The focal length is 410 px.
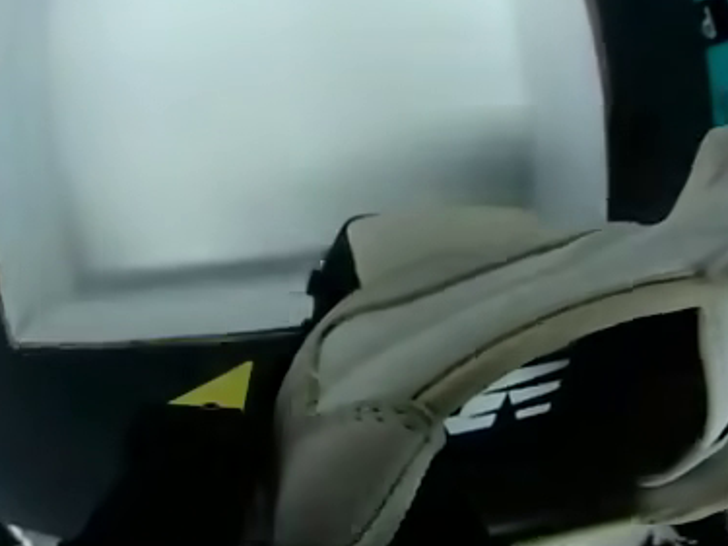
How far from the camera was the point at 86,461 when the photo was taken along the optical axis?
0.323 meters

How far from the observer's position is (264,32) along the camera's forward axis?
24.2cm

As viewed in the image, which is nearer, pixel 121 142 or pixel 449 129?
pixel 121 142

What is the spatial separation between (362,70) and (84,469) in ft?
1.525

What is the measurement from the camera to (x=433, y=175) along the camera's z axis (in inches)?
11.59

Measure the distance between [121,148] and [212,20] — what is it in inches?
4.50

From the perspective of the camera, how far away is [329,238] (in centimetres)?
29.5

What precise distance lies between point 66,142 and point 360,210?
8.99 inches

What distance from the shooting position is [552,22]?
0.888ft

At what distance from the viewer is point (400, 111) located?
27.5cm

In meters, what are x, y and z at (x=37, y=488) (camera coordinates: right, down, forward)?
(-0.371, 0.290, 0.332)

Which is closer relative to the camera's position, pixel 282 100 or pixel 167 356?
pixel 282 100

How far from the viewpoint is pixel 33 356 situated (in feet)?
0.915

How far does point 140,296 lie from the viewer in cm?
28.1

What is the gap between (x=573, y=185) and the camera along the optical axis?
31.9cm

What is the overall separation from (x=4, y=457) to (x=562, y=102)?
2.271ft

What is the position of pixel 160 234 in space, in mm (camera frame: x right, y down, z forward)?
(-146, -25, 269)

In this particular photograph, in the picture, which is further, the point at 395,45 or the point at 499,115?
the point at 499,115

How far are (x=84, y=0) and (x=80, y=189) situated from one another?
5.93 inches

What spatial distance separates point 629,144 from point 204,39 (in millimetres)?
385

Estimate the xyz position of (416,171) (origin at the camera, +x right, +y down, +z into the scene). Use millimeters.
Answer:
(39, -72, 291)
